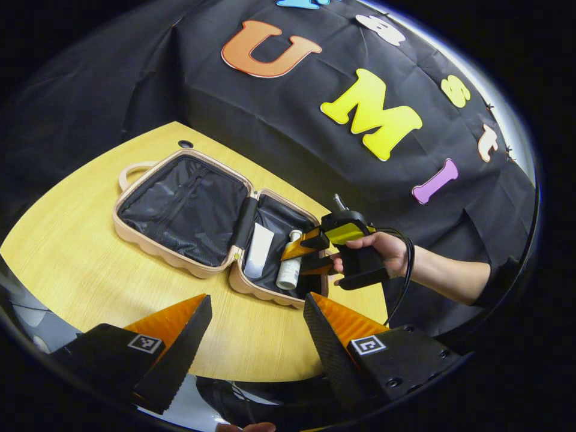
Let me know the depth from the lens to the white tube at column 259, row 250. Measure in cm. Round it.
39 cm
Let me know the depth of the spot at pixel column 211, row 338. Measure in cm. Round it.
23 cm
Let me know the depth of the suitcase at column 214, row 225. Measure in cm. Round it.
33 cm
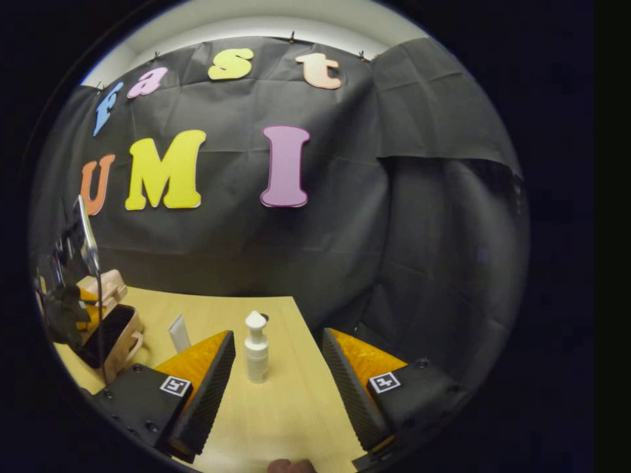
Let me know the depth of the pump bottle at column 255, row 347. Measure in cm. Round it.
34 cm
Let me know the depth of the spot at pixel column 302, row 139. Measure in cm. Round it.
70 cm
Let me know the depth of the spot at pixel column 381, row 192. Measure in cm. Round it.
86 cm
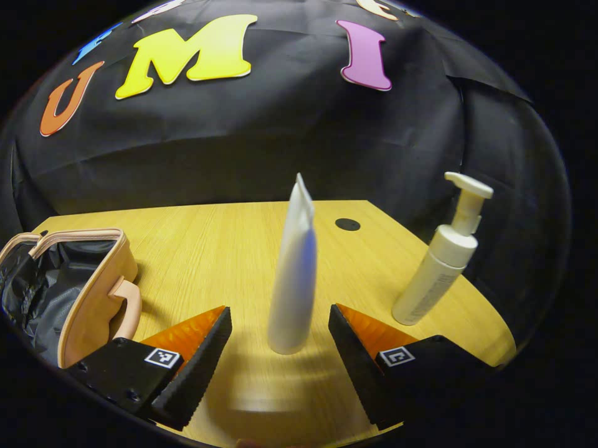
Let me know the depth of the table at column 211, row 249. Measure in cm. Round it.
27 cm
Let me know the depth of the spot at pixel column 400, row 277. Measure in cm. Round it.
24 cm
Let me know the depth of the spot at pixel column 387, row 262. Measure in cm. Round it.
27 cm
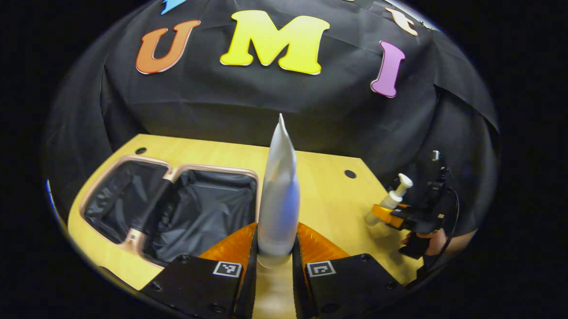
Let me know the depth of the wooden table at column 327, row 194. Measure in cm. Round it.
42 cm
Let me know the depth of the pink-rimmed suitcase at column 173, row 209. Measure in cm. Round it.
26 cm
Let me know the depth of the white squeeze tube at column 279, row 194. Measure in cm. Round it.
9 cm
